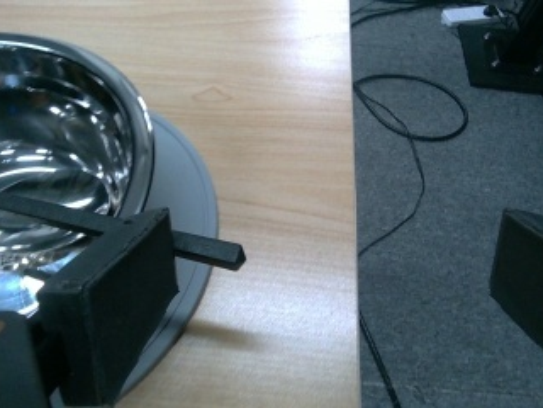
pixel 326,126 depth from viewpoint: 19.7 centimeters
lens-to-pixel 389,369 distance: 73.6 centimeters
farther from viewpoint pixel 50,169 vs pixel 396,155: pixel 396,155
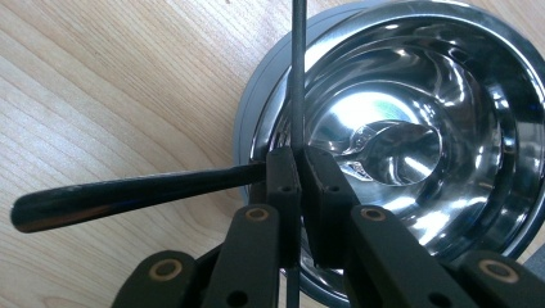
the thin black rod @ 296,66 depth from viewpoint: 8.1 centimeters
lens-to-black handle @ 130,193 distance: 6.5 centimeters
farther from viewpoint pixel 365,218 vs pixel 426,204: pixel 426,204
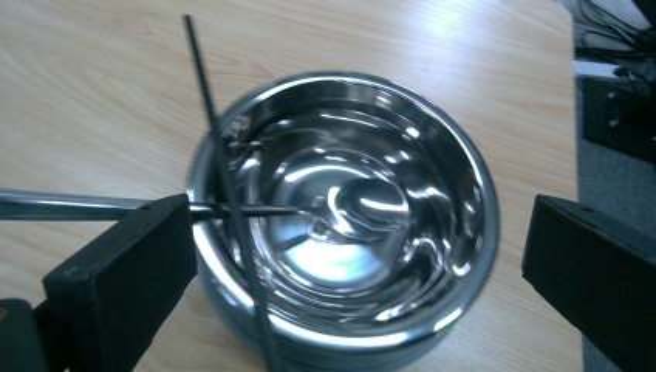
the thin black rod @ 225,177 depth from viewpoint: 14.9 centimeters
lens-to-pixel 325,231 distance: 18.0 centimeters
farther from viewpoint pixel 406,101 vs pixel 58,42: pixel 58,42
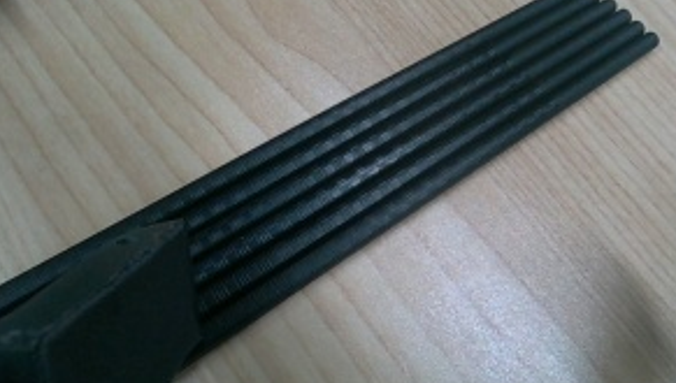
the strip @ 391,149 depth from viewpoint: 11.3 centimeters
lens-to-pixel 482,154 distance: 11.0 centimeters
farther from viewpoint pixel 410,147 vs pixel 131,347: pixel 410,147
